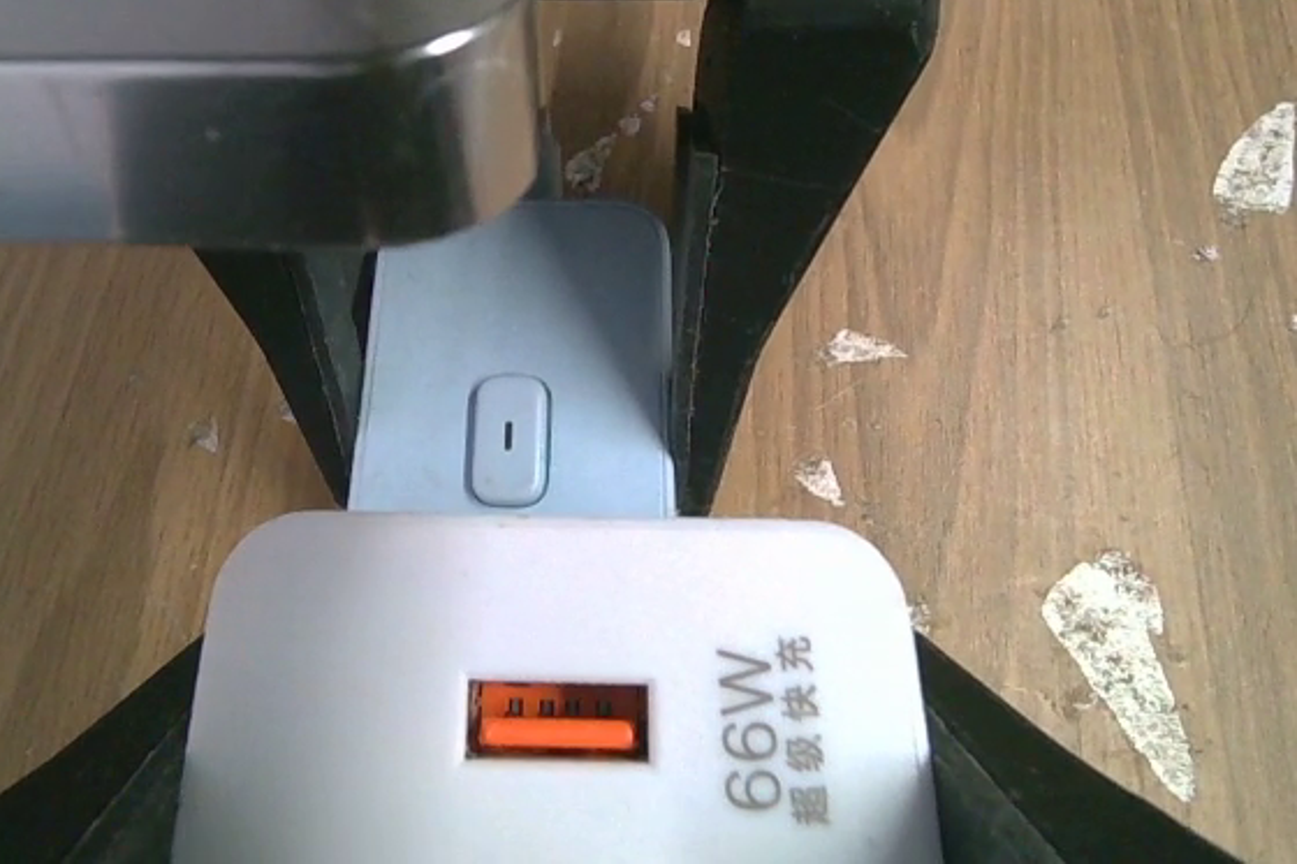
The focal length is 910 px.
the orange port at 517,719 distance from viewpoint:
6.9 cm
